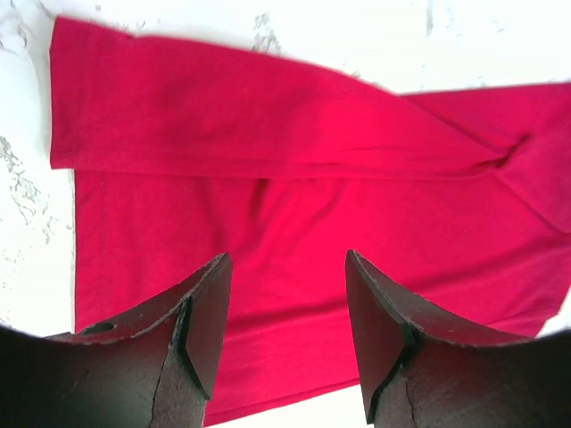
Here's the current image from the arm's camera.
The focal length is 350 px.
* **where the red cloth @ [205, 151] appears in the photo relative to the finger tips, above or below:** above
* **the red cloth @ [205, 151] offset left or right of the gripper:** left: 2.4 inches
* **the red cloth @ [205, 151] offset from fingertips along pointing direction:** 4.9 inches
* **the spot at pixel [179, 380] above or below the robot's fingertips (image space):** below
